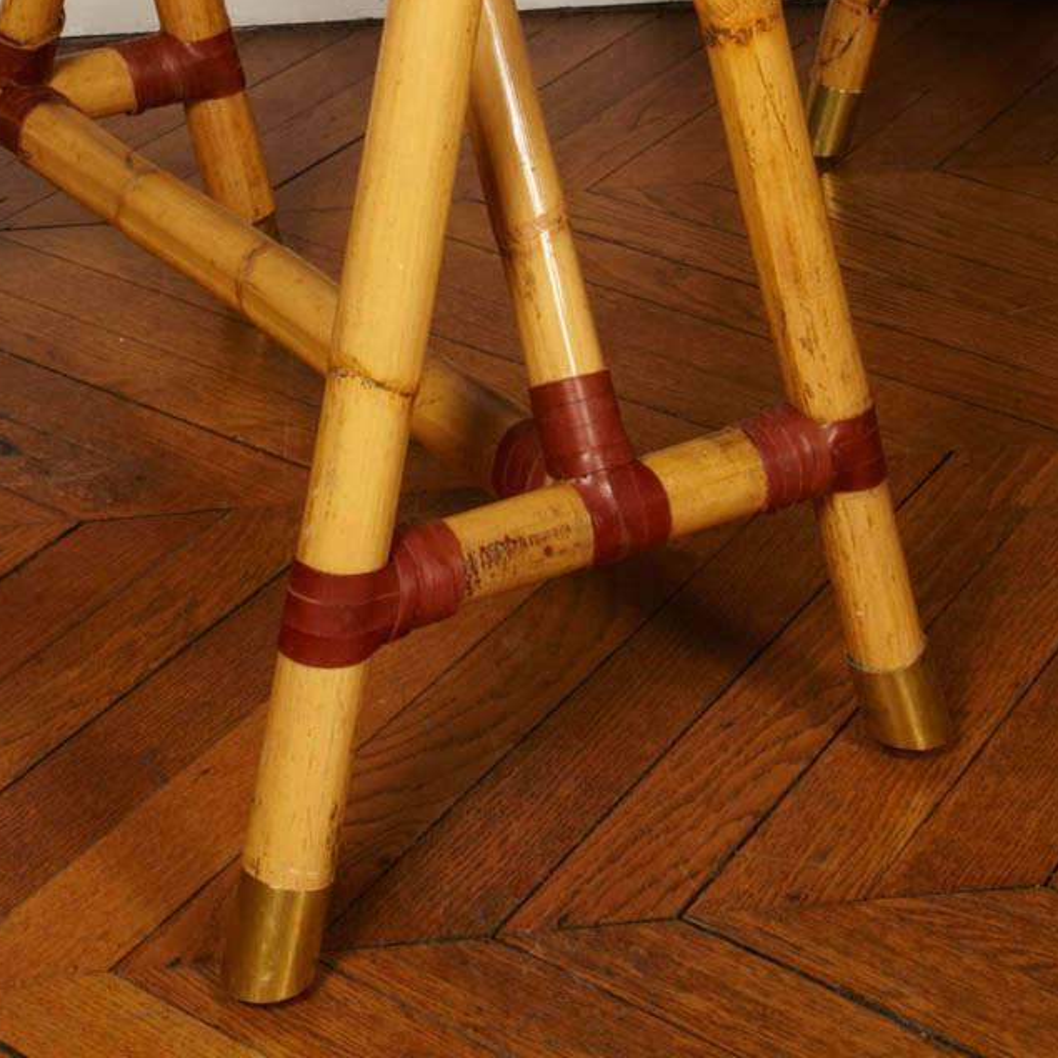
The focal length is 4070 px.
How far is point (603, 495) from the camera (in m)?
1.69
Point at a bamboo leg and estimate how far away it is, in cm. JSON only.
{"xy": [405, 180], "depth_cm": 159.4}
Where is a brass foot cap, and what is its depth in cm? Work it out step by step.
Pixel: (272, 938)
Endpoints: (254, 1005), (287, 888)
Span in pixels = sqrt((287 - 254)^2 + (1005 - 888)^2) = 122 px
Actual span: about 4.8 cm
Depth = focal length * actual span / span in pixels = 4070 * 4.8 / 122 = 160.1 cm
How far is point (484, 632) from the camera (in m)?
1.86
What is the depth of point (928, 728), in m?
1.76
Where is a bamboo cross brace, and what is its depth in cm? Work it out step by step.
Pixel: (580, 525)
Endpoints: (285, 628), (873, 427)
Span in pixels = sqrt((873 - 285)^2 + (628 - 427)^2) = 621 px
Actual span: about 25.8 cm
Depth = focal length * actual span / span in pixels = 4070 * 25.8 / 621 = 169.1 cm
